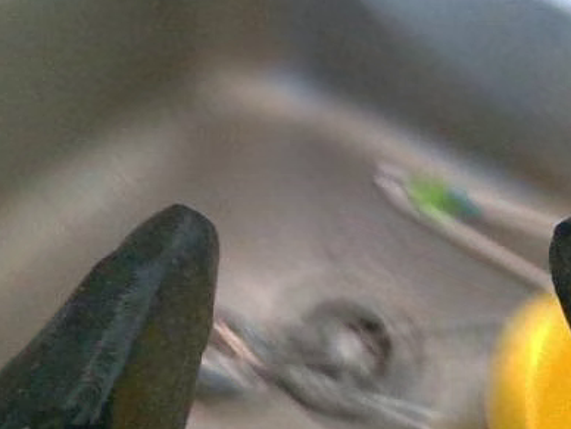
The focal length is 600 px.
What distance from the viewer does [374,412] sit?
288mm

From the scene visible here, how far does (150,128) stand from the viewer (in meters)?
0.367

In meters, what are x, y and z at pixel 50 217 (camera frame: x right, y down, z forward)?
(-0.127, 0.001, 0.333)

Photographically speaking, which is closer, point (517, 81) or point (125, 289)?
point (125, 289)

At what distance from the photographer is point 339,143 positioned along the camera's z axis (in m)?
0.373

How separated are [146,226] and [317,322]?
0.734ft

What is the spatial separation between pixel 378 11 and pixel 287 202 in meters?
0.122

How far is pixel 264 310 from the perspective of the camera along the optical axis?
12.32 inches

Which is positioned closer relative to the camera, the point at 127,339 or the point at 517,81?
the point at 127,339

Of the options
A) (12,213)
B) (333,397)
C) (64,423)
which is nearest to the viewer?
(64,423)

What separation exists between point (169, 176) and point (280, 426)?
0.506ft

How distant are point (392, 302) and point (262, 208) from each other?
91mm

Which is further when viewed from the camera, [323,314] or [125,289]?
[323,314]

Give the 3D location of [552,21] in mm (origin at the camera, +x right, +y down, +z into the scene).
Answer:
(132, -96, 280)

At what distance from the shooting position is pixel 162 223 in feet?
0.310

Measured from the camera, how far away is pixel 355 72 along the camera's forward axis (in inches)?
14.42

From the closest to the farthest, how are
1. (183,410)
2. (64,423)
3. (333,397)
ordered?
(64,423), (183,410), (333,397)

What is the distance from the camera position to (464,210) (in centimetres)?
34.9

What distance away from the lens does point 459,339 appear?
30.7cm

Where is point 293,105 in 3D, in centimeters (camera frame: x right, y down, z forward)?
(0.6, -7.1, 38.3)

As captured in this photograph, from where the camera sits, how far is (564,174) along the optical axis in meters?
0.331

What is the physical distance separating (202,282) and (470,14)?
0.263 metres

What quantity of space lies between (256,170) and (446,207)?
0.382 feet
